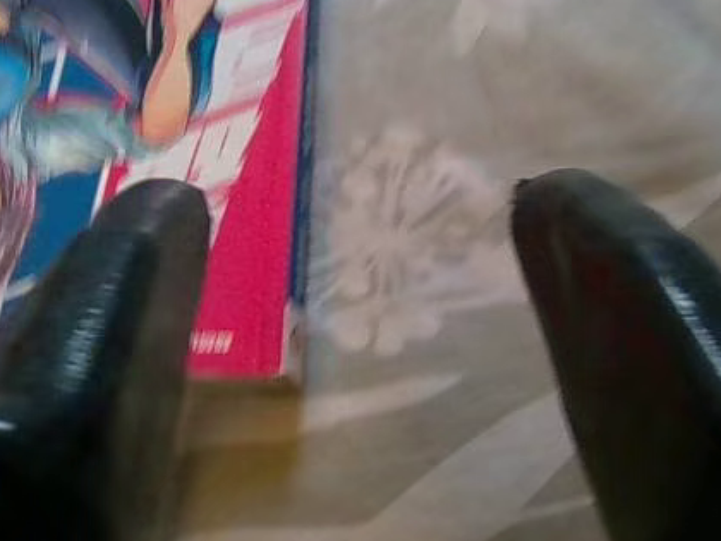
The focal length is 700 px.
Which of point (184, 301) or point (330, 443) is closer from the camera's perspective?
point (184, 301)

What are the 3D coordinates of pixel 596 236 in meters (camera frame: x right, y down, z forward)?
(0.026, -0.004, 0.078)

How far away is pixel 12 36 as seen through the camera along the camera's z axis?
20.1 cm

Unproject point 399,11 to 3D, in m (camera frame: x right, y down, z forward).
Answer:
(0.011, -0.079, 0.204)

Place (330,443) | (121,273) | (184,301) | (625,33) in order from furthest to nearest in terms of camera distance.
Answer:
(625,33) → (330,443) → (184,301) → (121,273)

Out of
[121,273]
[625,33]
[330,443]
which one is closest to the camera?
[121,273]

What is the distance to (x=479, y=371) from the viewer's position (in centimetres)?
16.3

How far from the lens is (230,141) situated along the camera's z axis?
7.34 inches

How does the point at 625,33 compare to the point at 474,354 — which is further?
the point at 625,33

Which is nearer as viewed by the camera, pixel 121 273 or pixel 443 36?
pixel 121 273

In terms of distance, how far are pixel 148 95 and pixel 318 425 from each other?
0.342 ft

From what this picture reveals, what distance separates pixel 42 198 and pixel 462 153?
0.11m

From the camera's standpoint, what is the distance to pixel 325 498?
159mm

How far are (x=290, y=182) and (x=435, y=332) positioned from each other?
5.4cm

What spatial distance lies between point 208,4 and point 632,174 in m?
0.13

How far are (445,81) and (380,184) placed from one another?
3.8 centimetres

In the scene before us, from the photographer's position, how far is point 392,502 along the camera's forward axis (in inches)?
6.19

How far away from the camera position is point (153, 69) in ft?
0.64

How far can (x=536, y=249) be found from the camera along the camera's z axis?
0.322 ft

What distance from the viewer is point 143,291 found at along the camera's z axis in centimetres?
6.7

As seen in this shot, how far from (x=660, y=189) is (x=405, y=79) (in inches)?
2.93

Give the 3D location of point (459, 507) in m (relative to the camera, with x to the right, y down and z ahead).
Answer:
(0.021, 0.052, 0.155)

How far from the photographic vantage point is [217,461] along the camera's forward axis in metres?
0.17
